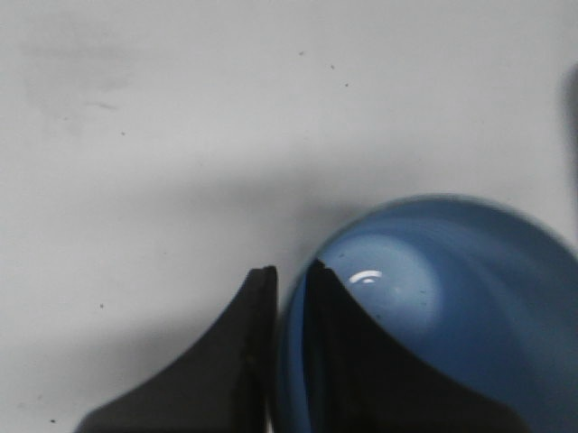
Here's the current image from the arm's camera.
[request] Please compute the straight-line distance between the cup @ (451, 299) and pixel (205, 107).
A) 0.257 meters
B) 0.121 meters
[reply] B
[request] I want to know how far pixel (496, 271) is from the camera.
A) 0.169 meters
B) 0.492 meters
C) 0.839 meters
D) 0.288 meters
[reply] A
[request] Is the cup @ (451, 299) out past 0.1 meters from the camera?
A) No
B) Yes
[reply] B
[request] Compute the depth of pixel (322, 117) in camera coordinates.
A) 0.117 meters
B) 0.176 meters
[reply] B
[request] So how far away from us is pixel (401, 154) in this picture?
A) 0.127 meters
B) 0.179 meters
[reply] B
